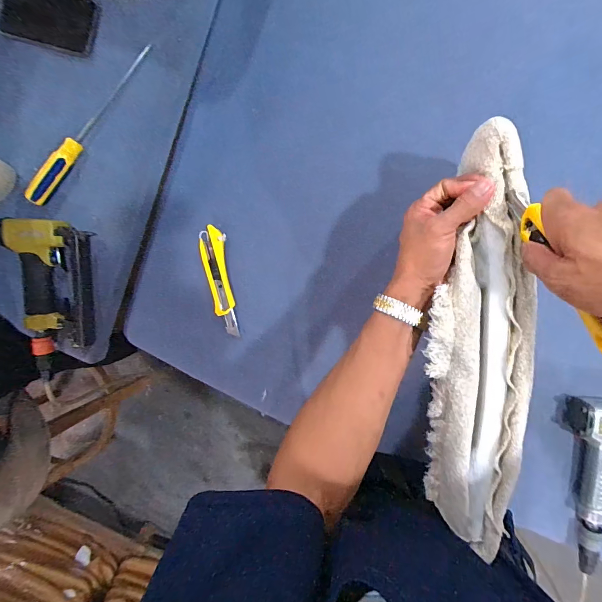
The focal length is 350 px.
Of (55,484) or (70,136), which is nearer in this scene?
(70,136)

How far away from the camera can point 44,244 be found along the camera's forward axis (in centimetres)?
52.2

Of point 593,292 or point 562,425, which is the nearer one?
point 593,292

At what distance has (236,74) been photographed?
521 mm

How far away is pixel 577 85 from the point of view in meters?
0.47

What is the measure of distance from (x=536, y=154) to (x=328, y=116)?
304mm

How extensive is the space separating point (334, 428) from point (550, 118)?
1.685 ft

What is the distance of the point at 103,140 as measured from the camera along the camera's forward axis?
0.52 metres

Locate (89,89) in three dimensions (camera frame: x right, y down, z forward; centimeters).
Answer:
(-30.2, -30.2, 49.8)

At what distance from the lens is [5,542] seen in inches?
53.82

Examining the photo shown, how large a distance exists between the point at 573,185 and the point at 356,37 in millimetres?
377

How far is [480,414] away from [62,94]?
2.204ft

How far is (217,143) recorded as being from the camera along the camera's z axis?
53.2 cm

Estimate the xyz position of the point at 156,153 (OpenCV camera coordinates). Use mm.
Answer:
(-221, -226, 536)

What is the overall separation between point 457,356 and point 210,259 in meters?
0.39

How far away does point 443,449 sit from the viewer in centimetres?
35.3

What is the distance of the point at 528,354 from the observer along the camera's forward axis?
1.068 ft

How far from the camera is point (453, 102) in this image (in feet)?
1.63

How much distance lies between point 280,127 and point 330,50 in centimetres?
12.9

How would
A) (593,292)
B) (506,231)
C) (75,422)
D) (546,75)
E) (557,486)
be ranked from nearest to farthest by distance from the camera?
(593,292), (506,231), (546,75), (557,486), (75,422)

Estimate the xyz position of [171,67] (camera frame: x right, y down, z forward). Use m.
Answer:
(-0.188, -0.340, 0.506)

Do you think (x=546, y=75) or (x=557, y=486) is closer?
(x=546, y=75)

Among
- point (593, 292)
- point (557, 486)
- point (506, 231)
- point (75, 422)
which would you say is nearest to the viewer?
point (593, 292)
